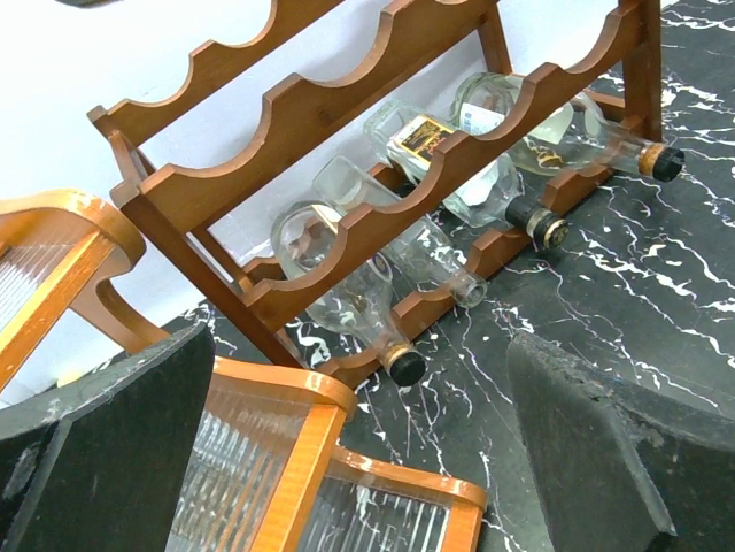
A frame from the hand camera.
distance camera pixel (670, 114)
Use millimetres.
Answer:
524 mm
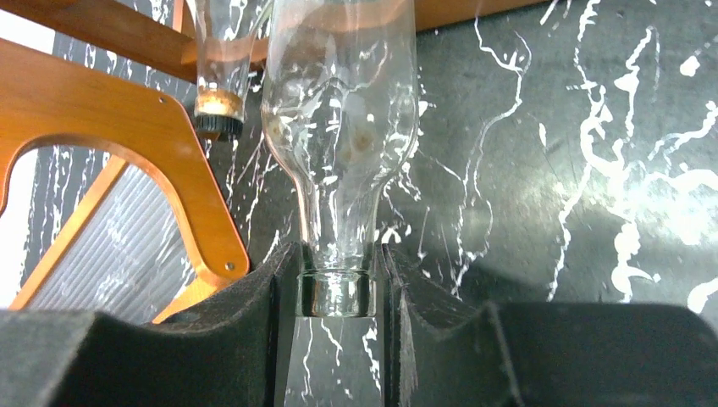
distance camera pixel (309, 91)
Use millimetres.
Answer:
140 mm
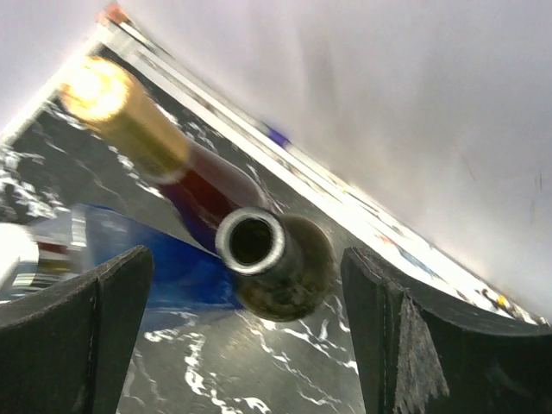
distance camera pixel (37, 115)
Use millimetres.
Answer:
547 mm
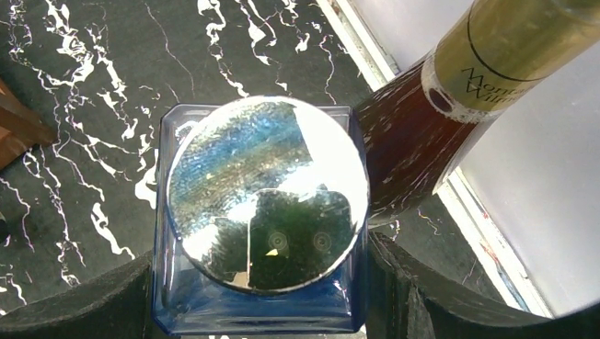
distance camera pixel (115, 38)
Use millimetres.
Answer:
404 mm
